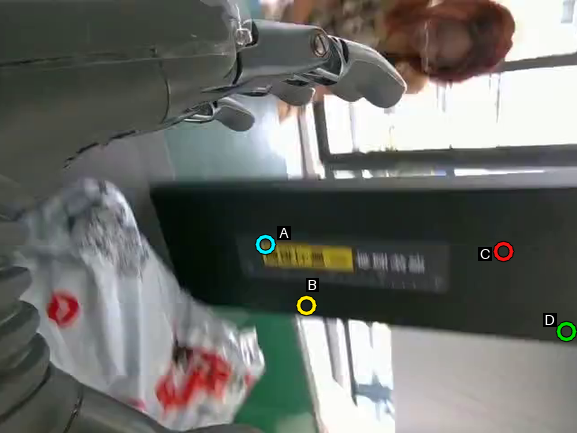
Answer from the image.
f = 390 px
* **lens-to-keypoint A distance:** 372 mm.
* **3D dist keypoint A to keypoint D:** 270 mm.
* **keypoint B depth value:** 382 mm.
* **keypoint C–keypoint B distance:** 185 mm.
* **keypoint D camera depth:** 305 mm.
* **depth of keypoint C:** 297 mm.
